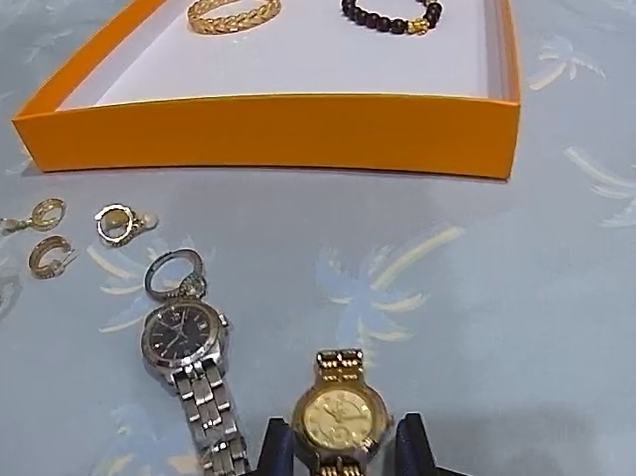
To slide the silver watch to the nearest side edge of the photo, which way should it move, left or right?
(A) left (B) right

(A)

Which has less clearance from the photo's bottom edge, the gold dial or the silver watch?
(A) the gold dial (B) the silver watch

(A)

If a crop mistakenly cut the silver watch out of the photo, which half was kept, right or left?
(A) left (B) right

(B)

